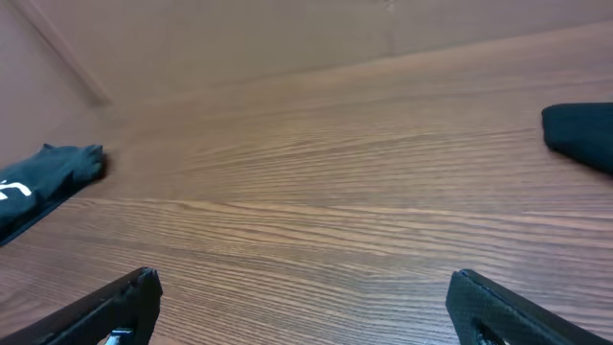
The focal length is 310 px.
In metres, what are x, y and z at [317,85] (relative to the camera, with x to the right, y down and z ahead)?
(0.026, -0.159, 0.579)

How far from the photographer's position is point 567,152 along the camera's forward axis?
0.950 ft

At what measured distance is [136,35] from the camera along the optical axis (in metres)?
0.734

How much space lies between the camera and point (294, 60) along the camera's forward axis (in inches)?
25.61

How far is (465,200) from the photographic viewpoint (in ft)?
0.949

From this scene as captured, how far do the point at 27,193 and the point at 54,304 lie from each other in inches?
10.91

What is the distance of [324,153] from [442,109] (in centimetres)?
16.6

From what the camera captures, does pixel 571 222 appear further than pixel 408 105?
No

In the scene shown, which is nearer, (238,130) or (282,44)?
(238,130)

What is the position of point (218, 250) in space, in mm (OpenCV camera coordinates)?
(-92, 86, 336)

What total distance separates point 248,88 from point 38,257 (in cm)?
46.3

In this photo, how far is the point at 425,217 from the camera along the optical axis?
0.947 feet

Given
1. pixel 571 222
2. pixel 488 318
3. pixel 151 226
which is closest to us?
pixel 488 318

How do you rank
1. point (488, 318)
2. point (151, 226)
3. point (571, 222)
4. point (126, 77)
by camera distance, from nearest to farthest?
point (488, 318), point (571, 222), point (151, 226), point (126, 77)

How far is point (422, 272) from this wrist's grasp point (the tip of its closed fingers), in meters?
0.188

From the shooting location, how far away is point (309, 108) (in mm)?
521

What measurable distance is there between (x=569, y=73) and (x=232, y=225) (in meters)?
0.455

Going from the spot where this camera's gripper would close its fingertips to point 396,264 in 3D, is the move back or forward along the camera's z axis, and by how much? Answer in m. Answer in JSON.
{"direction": "forward", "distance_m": 0.168}

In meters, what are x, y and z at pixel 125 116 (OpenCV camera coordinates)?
(-0.456, -0.141, 0.792)

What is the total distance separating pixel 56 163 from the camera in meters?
0.578

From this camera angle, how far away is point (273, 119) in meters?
0.531

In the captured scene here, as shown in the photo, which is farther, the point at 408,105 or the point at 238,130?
the point at 238,130

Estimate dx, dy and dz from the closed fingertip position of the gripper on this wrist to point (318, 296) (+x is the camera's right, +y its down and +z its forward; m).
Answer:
(0.013, 0.071, 0.166)

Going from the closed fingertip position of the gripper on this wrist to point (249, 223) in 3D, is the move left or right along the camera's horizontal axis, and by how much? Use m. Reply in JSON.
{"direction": "left", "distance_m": 0.061}

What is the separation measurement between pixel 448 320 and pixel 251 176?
0.933 ft

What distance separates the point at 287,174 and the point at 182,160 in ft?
0.713

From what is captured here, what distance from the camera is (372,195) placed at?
0.329 m
